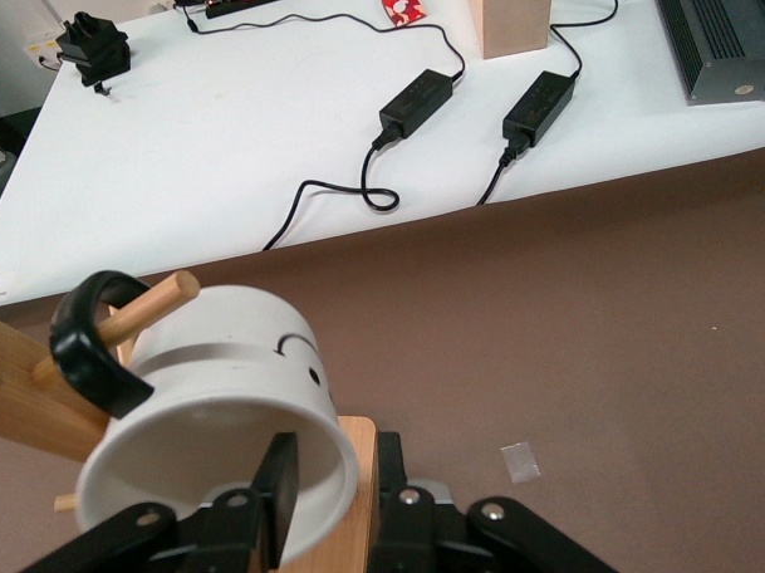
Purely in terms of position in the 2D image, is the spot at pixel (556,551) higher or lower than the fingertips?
Lower.
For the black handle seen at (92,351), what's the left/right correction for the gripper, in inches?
2.8 inches to the left.
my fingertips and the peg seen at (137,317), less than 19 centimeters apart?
Yep.
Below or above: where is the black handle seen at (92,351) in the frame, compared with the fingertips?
Above.
